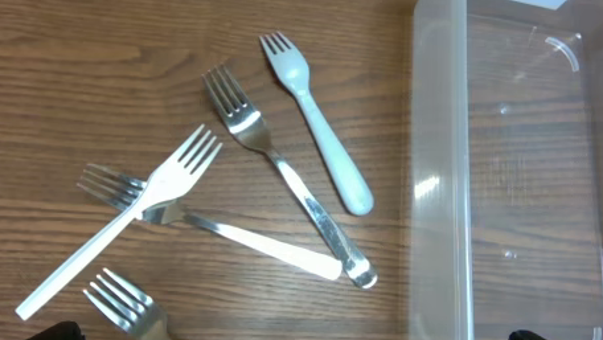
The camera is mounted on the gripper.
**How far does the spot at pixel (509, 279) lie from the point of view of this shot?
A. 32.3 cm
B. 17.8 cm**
A. 32.3 cm

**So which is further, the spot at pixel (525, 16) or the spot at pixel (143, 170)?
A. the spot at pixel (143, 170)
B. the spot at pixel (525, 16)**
B. the spot at pixel (525, 16)

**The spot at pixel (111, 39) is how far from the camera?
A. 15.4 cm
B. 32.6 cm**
B. 32.6 cm

